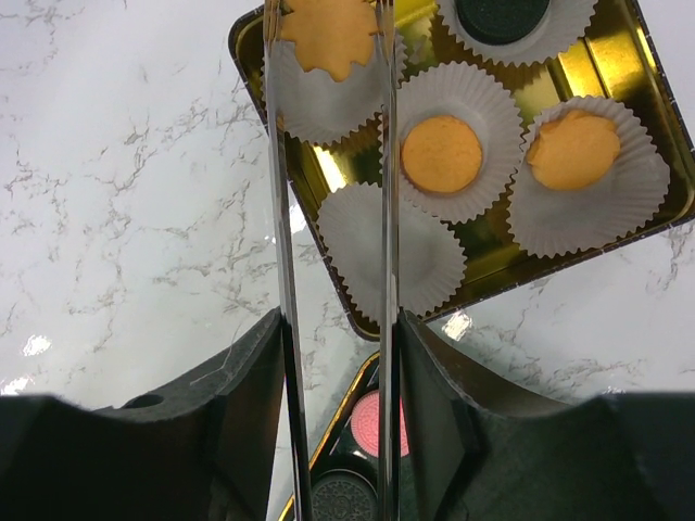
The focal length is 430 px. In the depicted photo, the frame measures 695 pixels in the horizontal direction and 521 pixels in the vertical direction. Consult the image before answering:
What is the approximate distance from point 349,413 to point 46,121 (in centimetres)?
27.5

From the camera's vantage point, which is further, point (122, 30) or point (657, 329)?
point (122, 30)

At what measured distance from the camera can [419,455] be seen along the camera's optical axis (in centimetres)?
10.3

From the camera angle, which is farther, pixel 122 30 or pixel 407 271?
pixel 122 30

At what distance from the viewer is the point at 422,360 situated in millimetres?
100

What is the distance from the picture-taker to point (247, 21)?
0.667 ft

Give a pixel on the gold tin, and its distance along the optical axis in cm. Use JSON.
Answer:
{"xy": [604, 67], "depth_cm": 21.5}

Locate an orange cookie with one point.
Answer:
[326, 30]

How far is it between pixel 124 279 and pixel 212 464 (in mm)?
254

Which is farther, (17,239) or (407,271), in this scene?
(17,239)

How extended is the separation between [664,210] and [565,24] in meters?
0.101

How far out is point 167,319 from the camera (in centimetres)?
28.4

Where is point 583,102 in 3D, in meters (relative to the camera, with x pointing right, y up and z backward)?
(0.117, 0.078, -0.206)

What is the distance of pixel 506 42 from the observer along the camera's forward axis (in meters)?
0.217

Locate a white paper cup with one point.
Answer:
(326, 98)

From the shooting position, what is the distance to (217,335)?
0.919 feet

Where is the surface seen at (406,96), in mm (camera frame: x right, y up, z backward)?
(32, 86, -219)

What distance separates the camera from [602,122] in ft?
0.673

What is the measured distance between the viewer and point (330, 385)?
274 mm

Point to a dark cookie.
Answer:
(500, 13)

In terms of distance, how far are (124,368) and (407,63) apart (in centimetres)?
26.9
